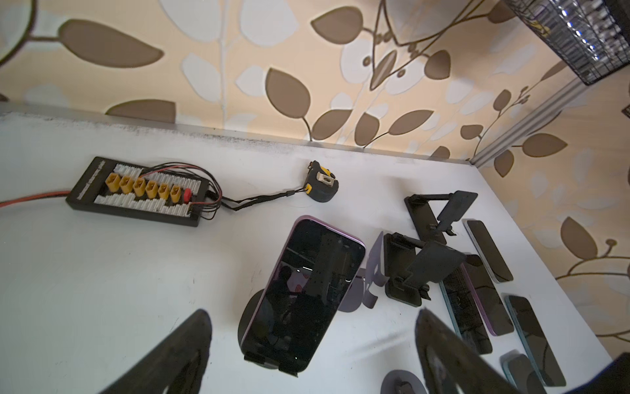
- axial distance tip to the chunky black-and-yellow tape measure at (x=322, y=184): 12 inches.
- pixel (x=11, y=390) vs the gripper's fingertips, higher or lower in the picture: Lower.
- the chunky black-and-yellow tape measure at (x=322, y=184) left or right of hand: Right.
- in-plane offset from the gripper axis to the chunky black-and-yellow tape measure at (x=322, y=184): Right 1 inch and down 3 inches.
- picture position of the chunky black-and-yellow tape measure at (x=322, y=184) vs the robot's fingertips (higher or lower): Higher.
